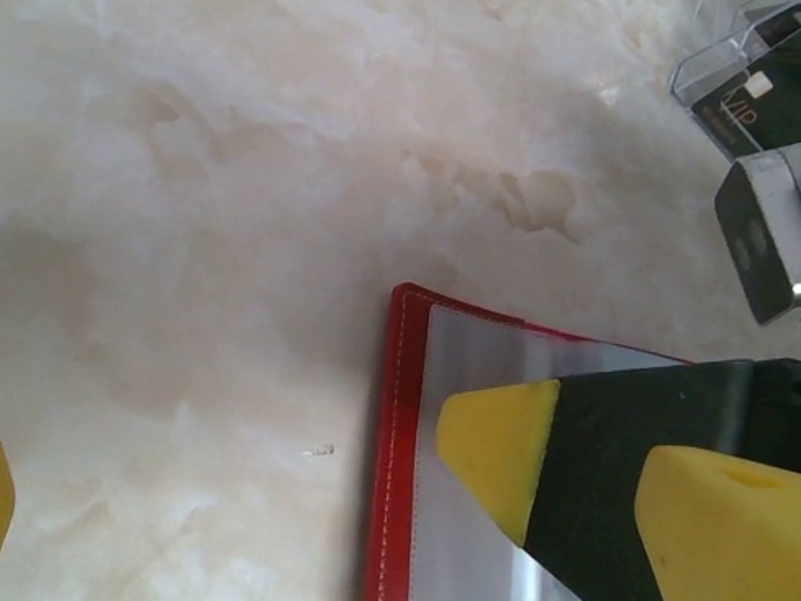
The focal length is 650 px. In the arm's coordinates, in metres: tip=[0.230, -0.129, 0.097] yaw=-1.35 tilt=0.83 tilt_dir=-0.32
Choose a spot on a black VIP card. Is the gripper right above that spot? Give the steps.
Black VIP card: pixel (795, 95)
Spot straight below the gripper: (161, 436)
Offset right in the picture: about 0.267 m
Offset up in the picture: about 0.143 m
Picture right, in the arm's axes = (cos(yaw), sin(yaw)) = (cos(-1.35), sin(-1.35)) = (0.219, -0.976)
Picture up, in the arm's axes = (-sin(yaw), cos(yaw)) = (0.976, 0.219)
Move = offset right * picture right + offset up * picture up = 0.267 * (0.219, -0.976) + 0.143 * (0.976, 0.219) = (0.198, -0.229) m
Target = tip + move = (0.230, -0.129) + (0.198, -0.229) = (0.428, -0.358) m
Distance to move = sqrt(0.198^2 + (-0.229)^2) = 0.303 m
Lined up (within 0.02 m)? 0.303 >= 0.02, so no
